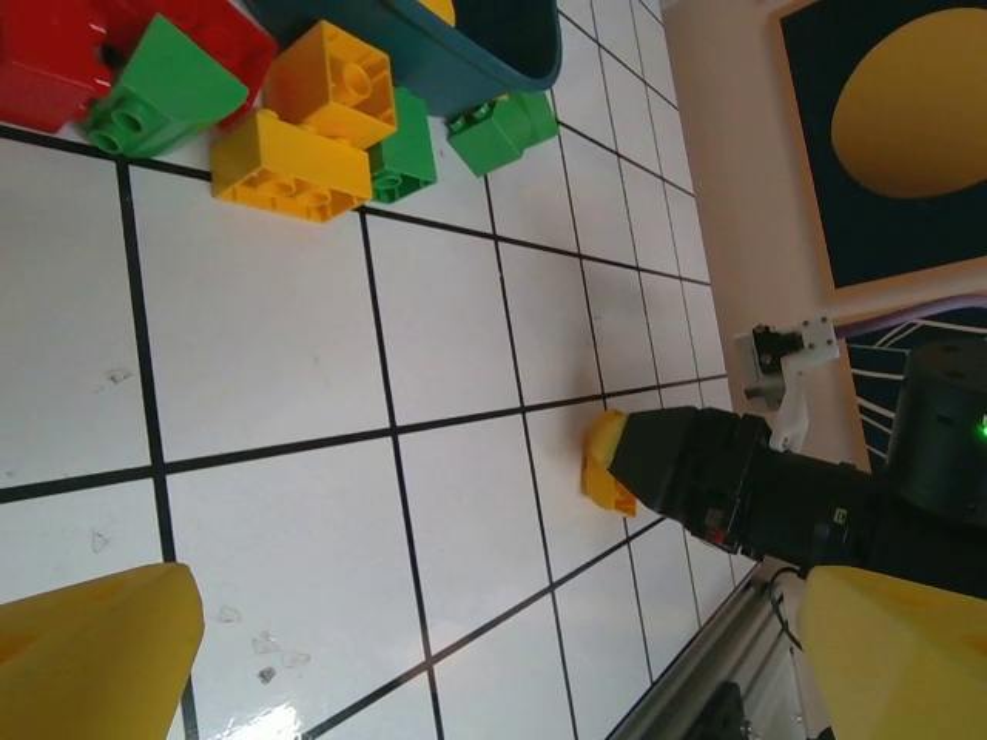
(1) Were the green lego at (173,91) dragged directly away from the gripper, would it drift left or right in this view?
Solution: left
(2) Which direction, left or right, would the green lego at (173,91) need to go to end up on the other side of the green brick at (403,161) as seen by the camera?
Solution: right
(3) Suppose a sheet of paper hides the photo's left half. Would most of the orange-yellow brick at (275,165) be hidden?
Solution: yes
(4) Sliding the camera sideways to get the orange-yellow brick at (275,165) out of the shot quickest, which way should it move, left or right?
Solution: right
